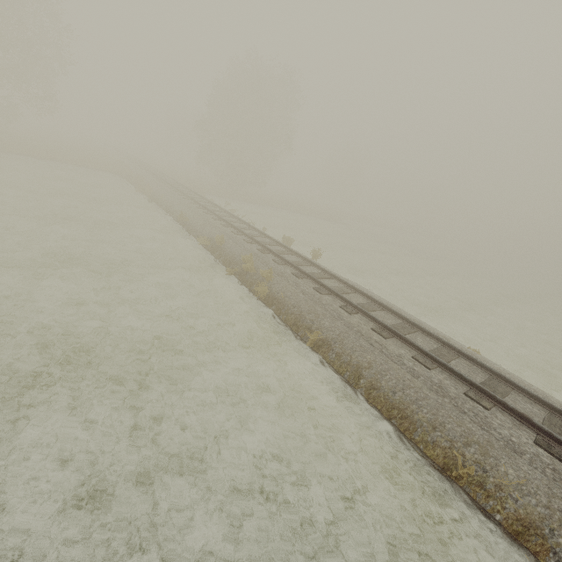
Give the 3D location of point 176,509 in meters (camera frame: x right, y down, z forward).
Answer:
(-1.56, 3.41, 4.18)

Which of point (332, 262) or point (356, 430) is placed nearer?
point (356, 430)

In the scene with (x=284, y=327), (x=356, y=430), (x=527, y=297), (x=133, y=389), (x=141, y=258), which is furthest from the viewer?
(x=527, y=297)

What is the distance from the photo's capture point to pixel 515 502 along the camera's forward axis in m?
4.79

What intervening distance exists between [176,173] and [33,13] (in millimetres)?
19241

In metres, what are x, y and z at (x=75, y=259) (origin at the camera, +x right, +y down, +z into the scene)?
(-7.71, -0.81, 10.57)

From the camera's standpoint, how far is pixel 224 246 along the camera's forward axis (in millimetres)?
13555

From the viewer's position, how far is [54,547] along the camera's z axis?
11.4 ft

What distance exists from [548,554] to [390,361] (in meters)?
4.02

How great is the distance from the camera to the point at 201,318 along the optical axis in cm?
917

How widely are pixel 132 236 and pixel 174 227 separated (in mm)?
2842

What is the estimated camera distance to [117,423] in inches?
203

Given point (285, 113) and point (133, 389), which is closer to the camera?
point (133, 389)

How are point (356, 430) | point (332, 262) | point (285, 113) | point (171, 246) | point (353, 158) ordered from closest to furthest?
1. point (356, 430)
2. point (171, 246)
3. point (332, 262)
4. point (285, 113)
5. point (353, 158)

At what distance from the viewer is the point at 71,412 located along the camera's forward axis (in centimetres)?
512

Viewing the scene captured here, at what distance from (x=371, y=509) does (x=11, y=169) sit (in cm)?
2731

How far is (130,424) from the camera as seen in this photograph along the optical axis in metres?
5.21

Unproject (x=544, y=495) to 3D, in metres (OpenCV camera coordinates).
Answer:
(4.51, 3.67, 4.80)

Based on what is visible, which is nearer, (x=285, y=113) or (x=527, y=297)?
(x=527, y=297)

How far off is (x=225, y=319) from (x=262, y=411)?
388 cm

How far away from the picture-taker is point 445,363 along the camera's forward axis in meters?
7.50

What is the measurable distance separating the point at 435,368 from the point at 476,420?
5.20 ft
